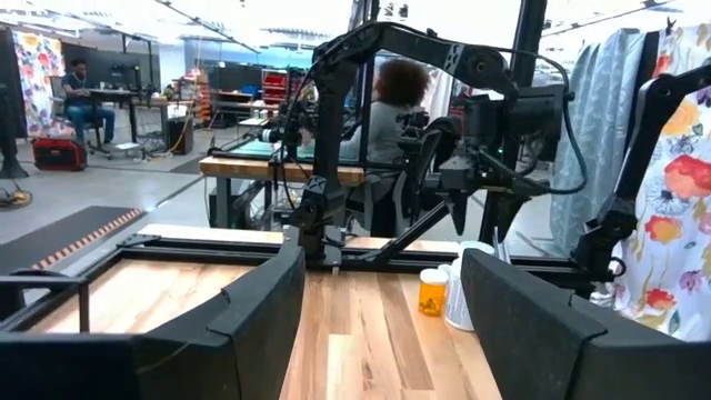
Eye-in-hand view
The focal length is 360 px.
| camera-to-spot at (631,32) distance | 8.0 ft. |
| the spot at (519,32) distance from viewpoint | 2.0 ft. |
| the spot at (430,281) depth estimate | 2.0 ft. |
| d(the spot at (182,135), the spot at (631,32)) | 16.4 ft. |
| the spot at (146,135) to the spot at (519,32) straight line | 17.9 ft. |
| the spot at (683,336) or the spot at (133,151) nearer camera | The spot at (683,336). |
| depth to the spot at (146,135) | 16.3 ft. |
